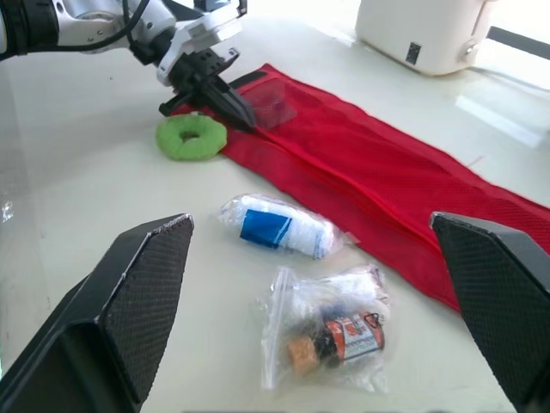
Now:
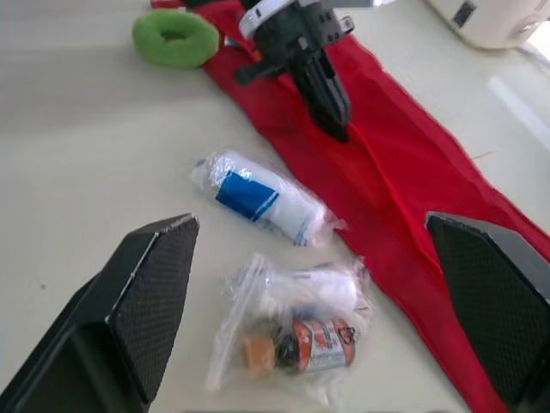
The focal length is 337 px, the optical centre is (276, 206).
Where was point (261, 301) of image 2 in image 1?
[293, 304]
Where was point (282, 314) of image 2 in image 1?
[313, 312]
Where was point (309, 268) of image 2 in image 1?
[330, 275]
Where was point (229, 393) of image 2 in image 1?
[283, 386]
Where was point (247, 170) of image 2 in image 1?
[263, 207]
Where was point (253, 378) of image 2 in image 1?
[300, 371]
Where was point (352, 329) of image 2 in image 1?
[376, 314]
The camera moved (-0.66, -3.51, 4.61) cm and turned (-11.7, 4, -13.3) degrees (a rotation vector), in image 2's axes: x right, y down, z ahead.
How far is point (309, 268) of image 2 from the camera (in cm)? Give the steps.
Match in image 1: (330, 275)
Lens distortion: small
Corrected for the turn = (330, 275) rotated by (11.7, -4, 13.3) degrees = (296, 213)
Disparity in y = 213 - 268 = -55 px
Pixels from centre = 213 - 206 = 7 px
Depth = (focal length · move down - pixels from centre · move ahead) / disparity = (337 · (-3.51) - 7 · 4.61) / (-55) = (-1182.87 - 32.27) / (-55) = -1215.14 / (-55) = 22.1 cm
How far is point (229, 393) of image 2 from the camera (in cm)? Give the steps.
Match in image 1: (283, 386)
Lens distortion: small
Corrected for the turn = (283, 386) rotated by (11.7, -4, 13.3) degrees = (229, 301)
Disparity in y = 301 - 393 = -92 px
Pixels from centre = 301 - 206 = 95 px
Depth = (focal length · move down - pixels from centre · move ahead) / disparity = (337 · (-3.51) - 95 · 4.61) / (-92) = (-1182.87 - 437.95) / (-92) = -1620.82 / (-92) = 17.6 cm
